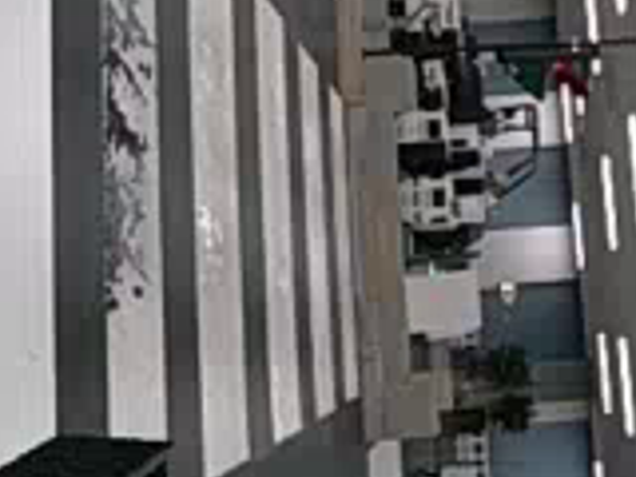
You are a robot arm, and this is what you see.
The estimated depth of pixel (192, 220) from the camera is 3.30 meters.
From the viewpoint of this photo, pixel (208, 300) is 3.44 meters away.
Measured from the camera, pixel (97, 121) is 2.61 meters away.
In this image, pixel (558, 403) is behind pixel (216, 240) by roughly 10.84 meters.
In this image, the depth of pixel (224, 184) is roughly 3.71 meters.
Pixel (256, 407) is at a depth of 3.93 meters.
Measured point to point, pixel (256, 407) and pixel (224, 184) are 0.99 meters apart.
